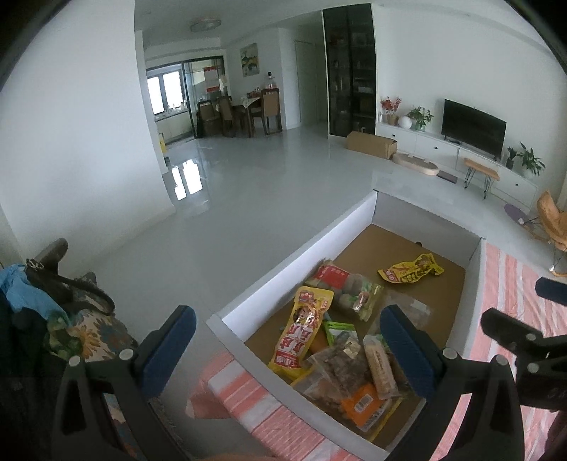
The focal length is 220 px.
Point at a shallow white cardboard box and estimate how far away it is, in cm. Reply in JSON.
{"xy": [294, 262], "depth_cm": 34.6}
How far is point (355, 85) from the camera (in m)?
2.27
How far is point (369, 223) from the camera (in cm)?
50.6
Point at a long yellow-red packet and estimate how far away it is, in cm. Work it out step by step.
Pixel: (301, 333)
Endpoints: (285, 326), (315, 337)
Size in pixels = √((315 − 285)² + (337 − 326)²) = 32 px
Physical size ≈ 4.8 cm
Distance = focal length × physical size ÷ size in pixels = 220 × 4.8 ÷ 32 = 33.0 cm
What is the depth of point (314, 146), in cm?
278.0
